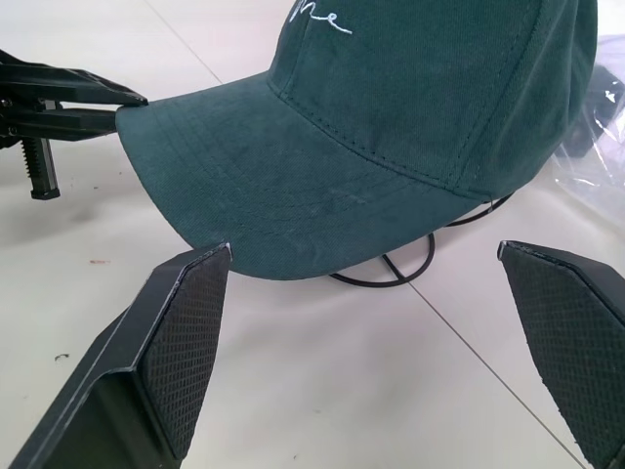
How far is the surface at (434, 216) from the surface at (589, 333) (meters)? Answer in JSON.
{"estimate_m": 0.103}
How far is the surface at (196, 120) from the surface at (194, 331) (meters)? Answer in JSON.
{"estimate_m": 0.154}
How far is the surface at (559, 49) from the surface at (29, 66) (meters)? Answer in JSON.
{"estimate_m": 0.249}
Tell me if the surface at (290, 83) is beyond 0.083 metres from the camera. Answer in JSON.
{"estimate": true}
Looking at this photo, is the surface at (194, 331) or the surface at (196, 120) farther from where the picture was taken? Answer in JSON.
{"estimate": "surface at (196, 120)"}
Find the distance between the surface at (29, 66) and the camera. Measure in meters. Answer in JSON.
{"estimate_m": 0.197}
